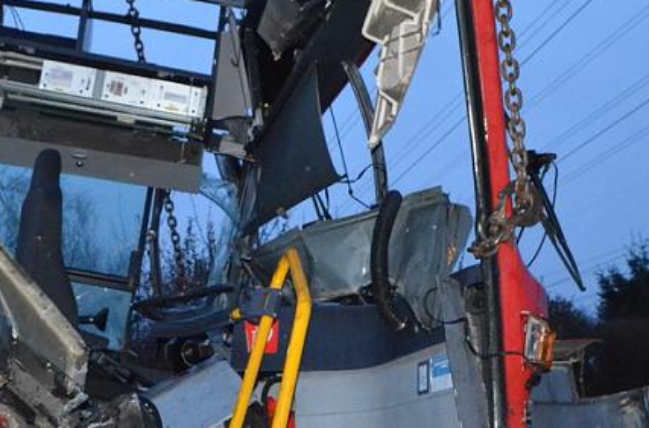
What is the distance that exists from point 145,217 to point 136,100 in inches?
32.0

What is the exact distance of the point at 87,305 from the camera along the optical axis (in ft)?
20.3

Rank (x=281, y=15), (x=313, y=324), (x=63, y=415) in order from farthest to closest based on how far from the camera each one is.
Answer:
1. (x=281, y=15)
2. (x=313, y=324)
3. (x=63, y=415)

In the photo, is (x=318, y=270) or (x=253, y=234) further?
(x=253, y=234)

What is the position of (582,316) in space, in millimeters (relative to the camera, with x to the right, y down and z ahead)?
(4323, 1726, 18516)

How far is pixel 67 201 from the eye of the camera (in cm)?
610

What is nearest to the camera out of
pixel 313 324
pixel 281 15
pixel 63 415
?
pixel 63 415

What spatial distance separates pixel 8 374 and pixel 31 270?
1271mm

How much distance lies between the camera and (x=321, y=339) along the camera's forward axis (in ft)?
13.2

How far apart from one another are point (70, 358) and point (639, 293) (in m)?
21.5

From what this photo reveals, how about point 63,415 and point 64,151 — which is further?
point 64,151

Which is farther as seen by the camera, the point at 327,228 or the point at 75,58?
the point at 75,58

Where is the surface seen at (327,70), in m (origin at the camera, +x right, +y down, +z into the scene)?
(0.01, -0.67, 5.15)

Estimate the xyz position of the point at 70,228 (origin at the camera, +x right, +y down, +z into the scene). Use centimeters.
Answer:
(-145, 8, 618)

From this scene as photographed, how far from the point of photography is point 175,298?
5761 millimetres

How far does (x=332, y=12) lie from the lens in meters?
4.83

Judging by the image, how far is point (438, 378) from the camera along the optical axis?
11.3 ft

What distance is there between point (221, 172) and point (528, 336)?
3.38 meters

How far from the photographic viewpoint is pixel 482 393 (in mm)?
3239

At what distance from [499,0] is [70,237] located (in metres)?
3.49

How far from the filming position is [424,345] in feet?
11.6

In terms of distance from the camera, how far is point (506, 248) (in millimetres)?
3267

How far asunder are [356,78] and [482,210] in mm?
1593
